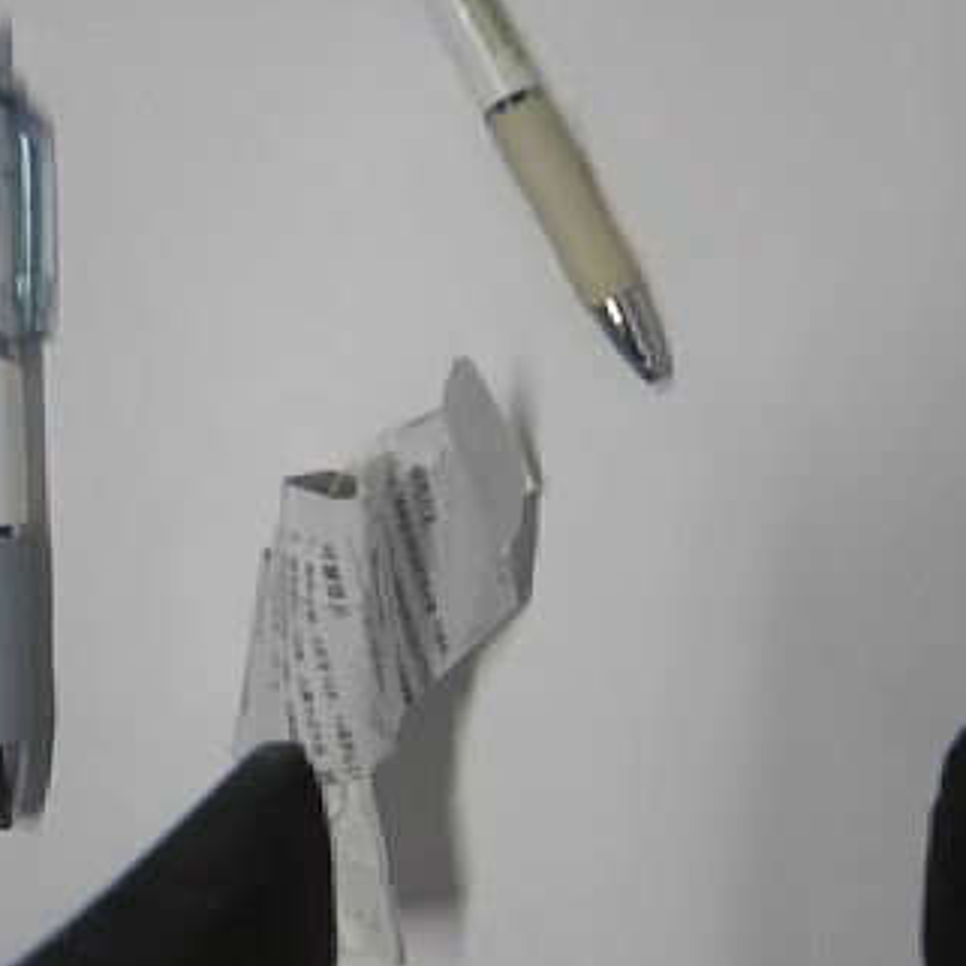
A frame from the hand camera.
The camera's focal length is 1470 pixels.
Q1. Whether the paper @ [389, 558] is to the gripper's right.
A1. Nope.

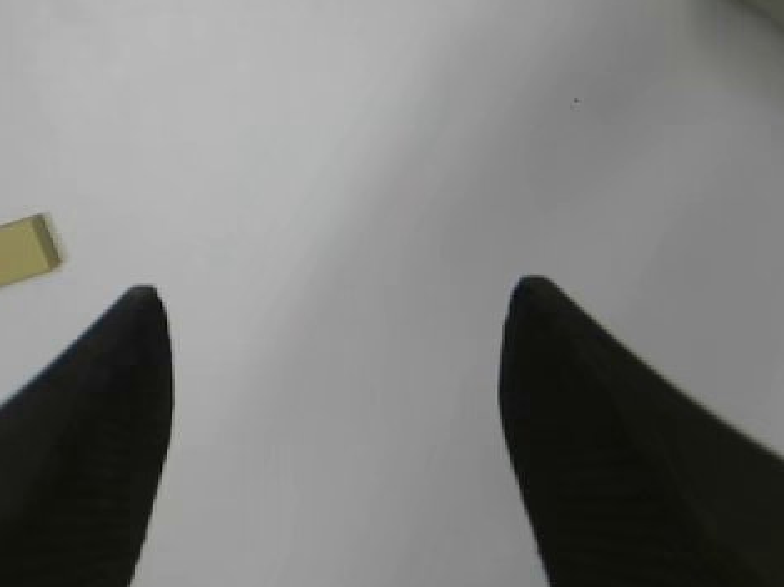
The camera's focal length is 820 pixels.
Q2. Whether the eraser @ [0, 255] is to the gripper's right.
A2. Nope.

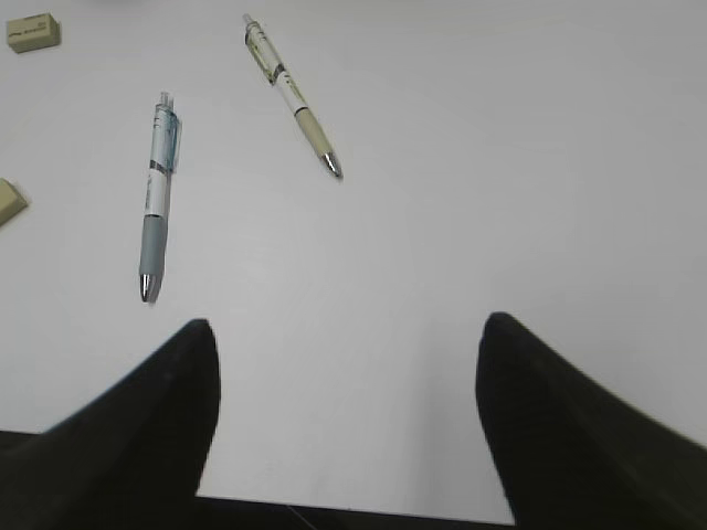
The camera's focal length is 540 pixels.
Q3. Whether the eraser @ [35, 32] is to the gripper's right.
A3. Nope.

